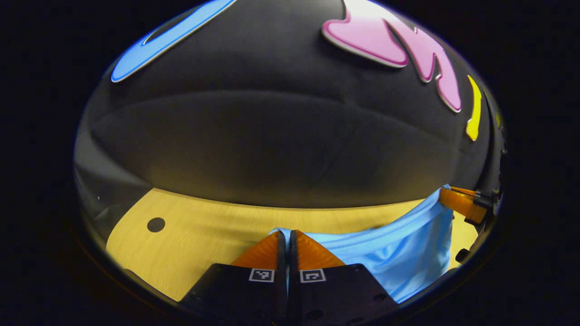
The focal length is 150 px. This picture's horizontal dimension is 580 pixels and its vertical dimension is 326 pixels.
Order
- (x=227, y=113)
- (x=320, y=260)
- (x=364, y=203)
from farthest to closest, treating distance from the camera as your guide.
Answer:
(x=364, y=203) → (x=227, y=113) → (x=320, y=260)

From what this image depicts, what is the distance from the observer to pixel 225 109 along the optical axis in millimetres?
133

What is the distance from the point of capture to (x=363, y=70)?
0.348 ft

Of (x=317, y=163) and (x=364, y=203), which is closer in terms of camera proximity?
(x=317, y=163)

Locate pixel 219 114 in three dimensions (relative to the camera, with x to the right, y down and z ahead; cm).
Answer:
(-8.0, -6.4, 13.6)

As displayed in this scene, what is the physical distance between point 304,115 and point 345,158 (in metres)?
0.086

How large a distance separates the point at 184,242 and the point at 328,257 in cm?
25.2

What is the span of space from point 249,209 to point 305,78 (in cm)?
28.1

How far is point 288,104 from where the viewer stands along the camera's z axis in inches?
5.31

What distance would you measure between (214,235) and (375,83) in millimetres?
351

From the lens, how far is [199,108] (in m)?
0.128

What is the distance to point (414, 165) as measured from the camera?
201mm

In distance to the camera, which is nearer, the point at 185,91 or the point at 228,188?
the point at 185,91

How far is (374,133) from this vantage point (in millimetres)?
159

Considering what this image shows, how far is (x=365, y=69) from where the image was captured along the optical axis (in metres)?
0.105

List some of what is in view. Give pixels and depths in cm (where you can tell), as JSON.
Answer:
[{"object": "pale wooden table", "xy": [199, 235], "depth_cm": 19.8}, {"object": "light blue shirt", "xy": [398, 256]}, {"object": "black cloth wall", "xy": [290, 149], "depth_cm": 17.3}]

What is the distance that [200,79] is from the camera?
103mm

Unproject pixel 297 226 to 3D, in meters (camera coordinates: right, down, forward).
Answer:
(0.007, 0.131, 0.259)
